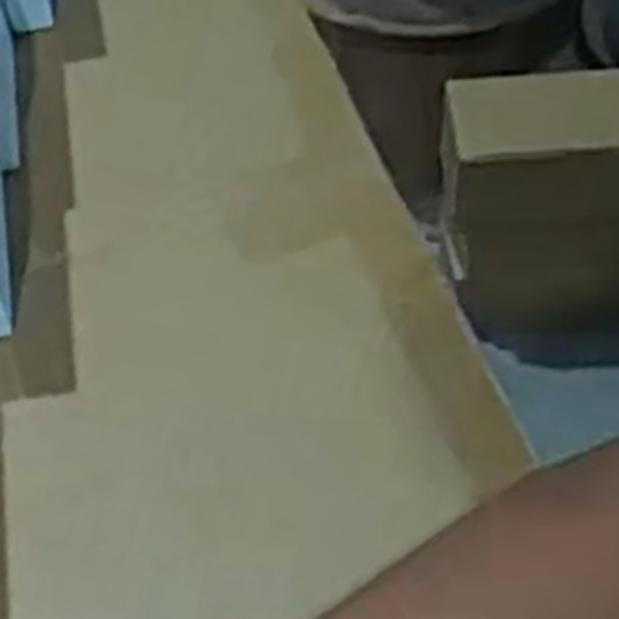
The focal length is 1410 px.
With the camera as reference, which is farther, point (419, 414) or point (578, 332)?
point (578, 332)

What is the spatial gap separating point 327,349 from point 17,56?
0.665 feet

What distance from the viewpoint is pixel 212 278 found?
549 mm

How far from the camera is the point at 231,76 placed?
612 millimetres

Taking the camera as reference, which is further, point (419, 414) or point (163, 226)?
point (163, 226)

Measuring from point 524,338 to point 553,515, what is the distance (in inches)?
38.59

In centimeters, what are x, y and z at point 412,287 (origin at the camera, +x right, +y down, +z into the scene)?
(3.8, -0.9, 54.0)

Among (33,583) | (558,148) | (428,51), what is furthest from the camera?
(428,51)

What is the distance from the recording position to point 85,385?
524 mm

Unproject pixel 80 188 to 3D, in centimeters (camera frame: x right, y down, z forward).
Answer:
(-9.5, -5.0, 58.1)

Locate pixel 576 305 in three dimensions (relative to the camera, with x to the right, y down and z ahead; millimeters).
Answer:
(247, -5, 1351)

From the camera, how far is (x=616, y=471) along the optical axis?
0.41 metres

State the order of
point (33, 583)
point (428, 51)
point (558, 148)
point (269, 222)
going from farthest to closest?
point (428, 51)
point (558, 148)
point (269, 222)
point (33, 583)

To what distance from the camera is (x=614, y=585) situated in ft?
1.27

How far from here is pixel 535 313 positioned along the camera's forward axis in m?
1.36

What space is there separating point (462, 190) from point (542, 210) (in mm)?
76

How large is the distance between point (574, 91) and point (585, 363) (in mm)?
297

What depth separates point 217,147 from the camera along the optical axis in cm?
59.2

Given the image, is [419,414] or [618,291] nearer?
[419,414]

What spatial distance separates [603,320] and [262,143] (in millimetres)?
832

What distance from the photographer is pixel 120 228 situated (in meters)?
0.57

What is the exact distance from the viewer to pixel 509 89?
46.90 inches

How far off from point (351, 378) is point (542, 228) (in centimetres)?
77.8
